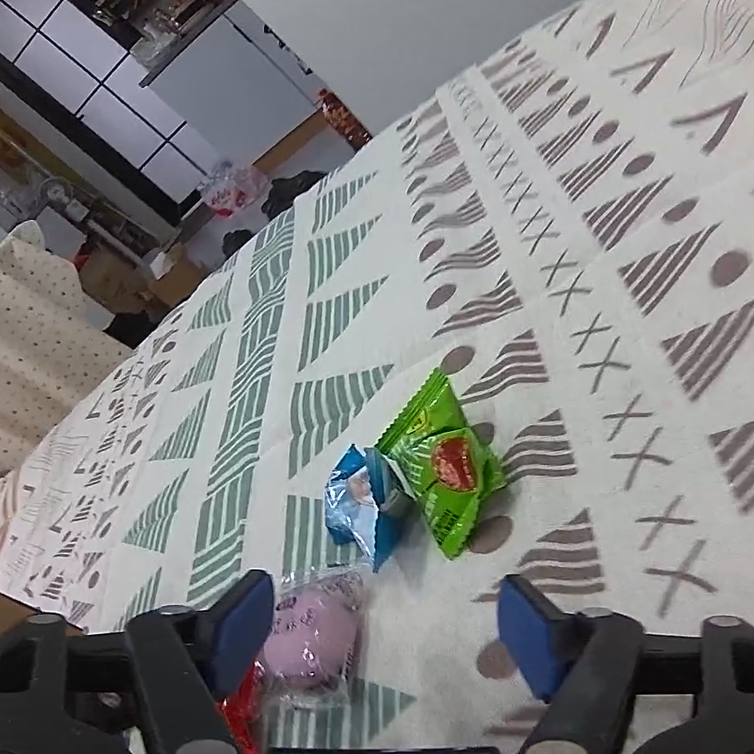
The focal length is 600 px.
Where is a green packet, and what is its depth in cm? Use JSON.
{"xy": [452, 473], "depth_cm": 21.2}
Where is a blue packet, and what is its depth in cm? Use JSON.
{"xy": [368, 506], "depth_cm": 21.6}
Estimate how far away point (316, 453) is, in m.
0.306
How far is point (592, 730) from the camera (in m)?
0.060
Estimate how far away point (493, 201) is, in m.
0.322
